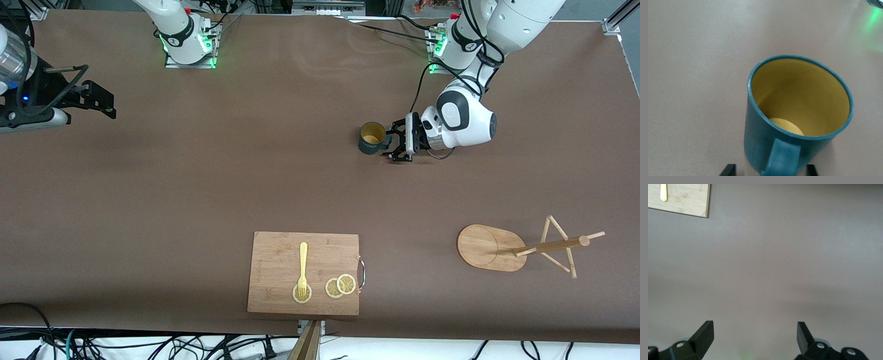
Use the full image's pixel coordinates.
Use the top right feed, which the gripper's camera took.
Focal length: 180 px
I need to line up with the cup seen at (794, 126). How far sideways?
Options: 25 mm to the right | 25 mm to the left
25 mm to the right
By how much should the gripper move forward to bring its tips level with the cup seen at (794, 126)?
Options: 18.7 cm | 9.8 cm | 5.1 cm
5.1 cm
